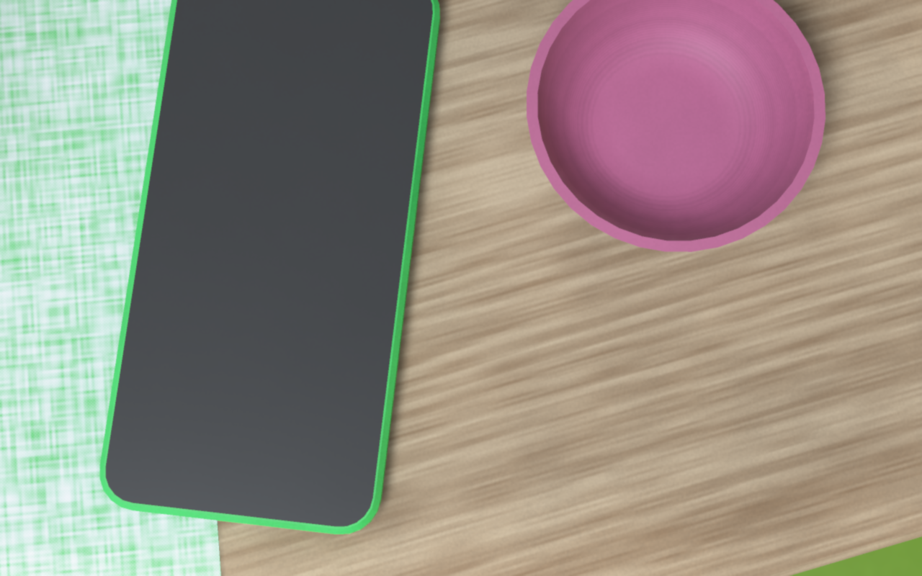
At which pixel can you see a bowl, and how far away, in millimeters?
(676,117), 418 millimeters

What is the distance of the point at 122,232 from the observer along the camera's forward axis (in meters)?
0.416

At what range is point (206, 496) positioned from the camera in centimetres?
39.6

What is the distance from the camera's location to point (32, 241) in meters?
0.415

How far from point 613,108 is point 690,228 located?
4.2 cm

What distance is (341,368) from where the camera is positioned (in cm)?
40.2

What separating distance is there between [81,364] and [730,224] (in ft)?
0.598

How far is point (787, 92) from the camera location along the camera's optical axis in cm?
40.9

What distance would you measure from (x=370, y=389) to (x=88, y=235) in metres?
0.092

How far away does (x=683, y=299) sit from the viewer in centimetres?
41.4

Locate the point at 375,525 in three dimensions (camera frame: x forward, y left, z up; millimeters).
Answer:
(403, 23, -65)

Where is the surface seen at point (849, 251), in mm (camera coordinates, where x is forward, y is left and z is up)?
(416, -109, 10)

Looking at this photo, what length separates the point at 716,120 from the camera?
0.418 metres

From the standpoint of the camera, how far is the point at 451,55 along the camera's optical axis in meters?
0.425

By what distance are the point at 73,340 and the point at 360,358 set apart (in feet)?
0.266
